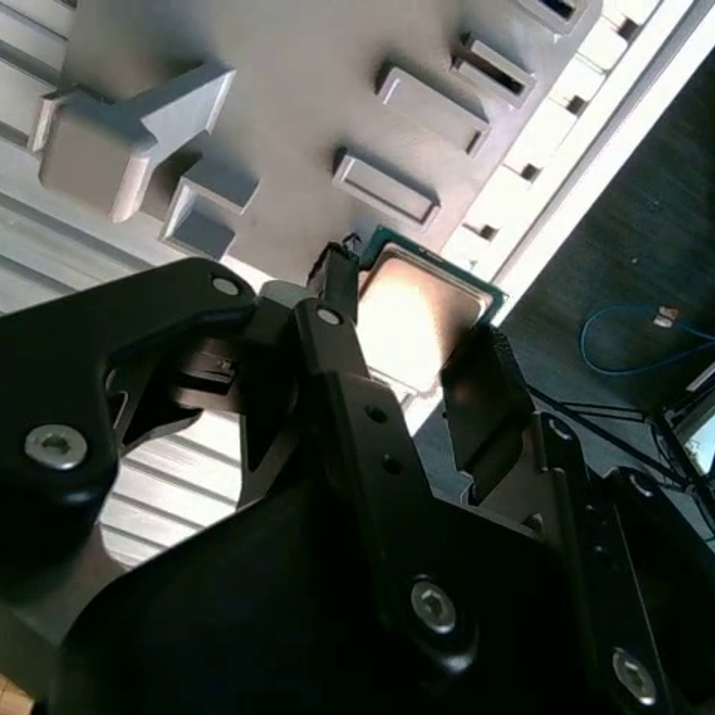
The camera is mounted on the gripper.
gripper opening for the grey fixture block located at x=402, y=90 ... 1.7cm
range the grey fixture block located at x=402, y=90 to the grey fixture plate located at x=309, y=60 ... 4.9cm
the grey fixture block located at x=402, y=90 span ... 5.7cm
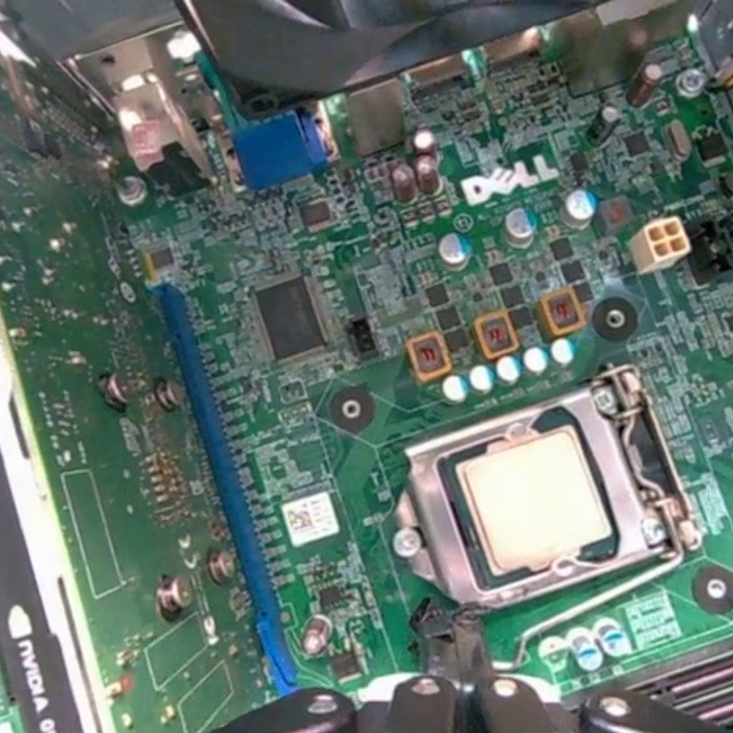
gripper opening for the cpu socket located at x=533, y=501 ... 4.6cm
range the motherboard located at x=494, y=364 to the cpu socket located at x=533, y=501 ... 3.7cm
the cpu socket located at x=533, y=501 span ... 7.5cm
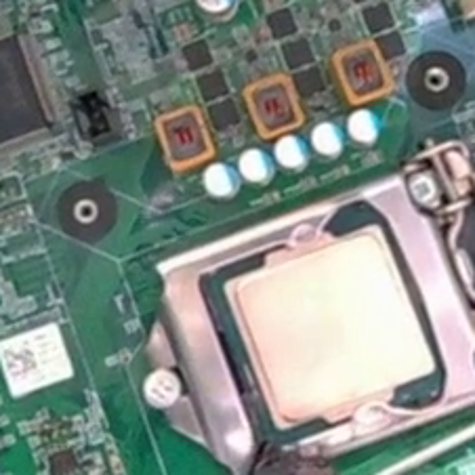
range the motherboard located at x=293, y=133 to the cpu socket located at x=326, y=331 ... 3.9cm
